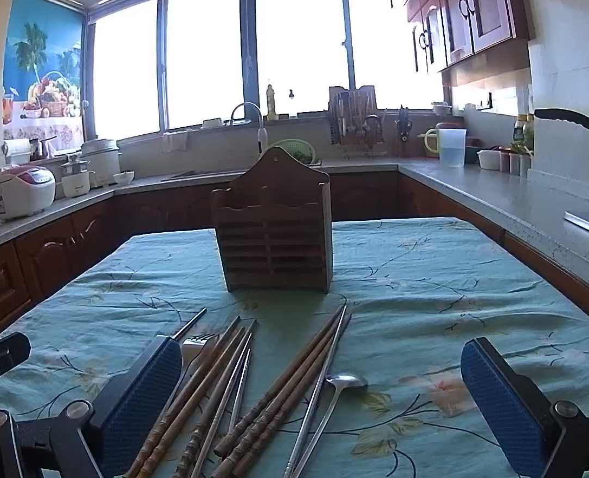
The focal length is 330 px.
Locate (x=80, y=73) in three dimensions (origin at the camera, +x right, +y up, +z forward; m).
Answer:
(-1.608, 1.211, 1.863)

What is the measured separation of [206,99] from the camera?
85.04 inches

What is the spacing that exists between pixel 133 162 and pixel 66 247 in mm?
1070

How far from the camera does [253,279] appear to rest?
0.418 m

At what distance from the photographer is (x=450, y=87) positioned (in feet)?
5.950

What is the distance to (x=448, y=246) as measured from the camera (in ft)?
1.644

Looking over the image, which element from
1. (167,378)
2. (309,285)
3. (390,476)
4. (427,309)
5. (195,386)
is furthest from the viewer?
(309,285)

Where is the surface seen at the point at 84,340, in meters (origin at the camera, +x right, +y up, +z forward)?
(-0.247, -0.116, 0.319)

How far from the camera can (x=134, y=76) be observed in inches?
79.84

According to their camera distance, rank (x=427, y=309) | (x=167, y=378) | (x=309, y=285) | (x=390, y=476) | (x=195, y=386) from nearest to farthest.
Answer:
(x=167, y=378), (x=390, y=476), (x=195, y=386), (x=427, y=309), (x=309, y=285)

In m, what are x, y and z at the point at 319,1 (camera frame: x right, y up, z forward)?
(0.146, 1.718, 1.962)

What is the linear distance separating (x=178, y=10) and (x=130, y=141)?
1.027m

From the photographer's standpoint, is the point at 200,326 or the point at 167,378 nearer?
the point at 167,378

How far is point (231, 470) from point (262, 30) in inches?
97.36

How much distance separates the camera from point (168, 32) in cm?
195.8

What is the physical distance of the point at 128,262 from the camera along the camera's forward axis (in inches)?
22.21

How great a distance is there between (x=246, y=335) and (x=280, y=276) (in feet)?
0.352

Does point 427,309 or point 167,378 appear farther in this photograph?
point 427,309

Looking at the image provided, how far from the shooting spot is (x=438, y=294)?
0.354m

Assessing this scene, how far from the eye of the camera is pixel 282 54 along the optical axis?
2.095 m

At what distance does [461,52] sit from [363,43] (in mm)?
1245

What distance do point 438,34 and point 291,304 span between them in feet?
5.026
